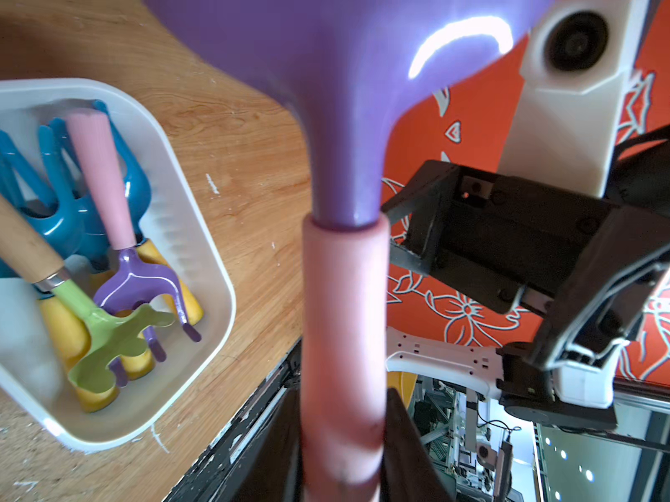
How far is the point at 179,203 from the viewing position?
275 millimetres

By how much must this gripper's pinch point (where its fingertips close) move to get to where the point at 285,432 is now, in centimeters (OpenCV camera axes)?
(-1.4, -0.4, -2.2)

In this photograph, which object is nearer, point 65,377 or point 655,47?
point 65,377

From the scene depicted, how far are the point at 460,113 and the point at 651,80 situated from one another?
30.8 cm

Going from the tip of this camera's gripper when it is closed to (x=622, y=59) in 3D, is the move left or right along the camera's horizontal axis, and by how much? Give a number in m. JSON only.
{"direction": "right", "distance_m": 0.120}

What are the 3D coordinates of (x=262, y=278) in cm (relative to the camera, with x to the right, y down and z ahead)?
(-11.4, 4.1, 45.2)

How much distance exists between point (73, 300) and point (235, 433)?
0.963ft

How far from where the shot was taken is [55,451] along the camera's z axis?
0.241 m

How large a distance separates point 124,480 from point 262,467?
0.341 meters

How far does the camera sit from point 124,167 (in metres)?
0.244

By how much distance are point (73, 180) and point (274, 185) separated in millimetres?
272

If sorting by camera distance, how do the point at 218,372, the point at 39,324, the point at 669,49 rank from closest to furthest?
the point at 39,324
the point at 218,372
the point at 669,49

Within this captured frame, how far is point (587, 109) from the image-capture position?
128mm

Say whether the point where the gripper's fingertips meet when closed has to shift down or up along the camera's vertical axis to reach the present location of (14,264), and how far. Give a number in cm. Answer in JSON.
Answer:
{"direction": "up", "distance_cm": 3.9}

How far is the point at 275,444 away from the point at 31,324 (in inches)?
10.63

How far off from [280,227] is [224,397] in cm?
25.3

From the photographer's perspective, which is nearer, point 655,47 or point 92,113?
point 92,113

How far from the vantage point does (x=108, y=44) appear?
261mm

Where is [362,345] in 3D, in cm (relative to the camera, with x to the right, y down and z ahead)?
(0.6, 1.9, 6.3)

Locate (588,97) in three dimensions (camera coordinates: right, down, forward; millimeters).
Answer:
(117, -66, 126)

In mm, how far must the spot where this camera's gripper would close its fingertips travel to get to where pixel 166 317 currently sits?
235

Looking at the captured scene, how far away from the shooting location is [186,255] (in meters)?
0.308

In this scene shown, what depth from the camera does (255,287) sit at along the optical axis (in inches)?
17.27

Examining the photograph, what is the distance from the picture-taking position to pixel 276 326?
0.486m

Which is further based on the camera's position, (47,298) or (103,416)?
(103,416)

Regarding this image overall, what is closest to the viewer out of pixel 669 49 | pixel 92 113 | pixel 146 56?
pixel 92 113

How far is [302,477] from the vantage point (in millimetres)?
75
